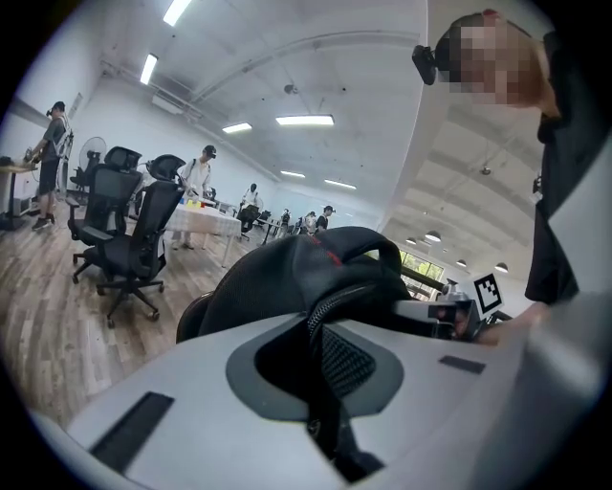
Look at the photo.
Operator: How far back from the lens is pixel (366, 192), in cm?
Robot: 553.8 centimetres
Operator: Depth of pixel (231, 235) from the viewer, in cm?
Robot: 189.3 centimetres
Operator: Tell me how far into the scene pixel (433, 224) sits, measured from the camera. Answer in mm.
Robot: 5305 millimetres
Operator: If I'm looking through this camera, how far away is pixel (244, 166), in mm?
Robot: 5104 millimetres
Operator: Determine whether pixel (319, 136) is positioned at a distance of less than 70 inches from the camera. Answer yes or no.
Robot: no
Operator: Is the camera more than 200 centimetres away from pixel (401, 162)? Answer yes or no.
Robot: yes
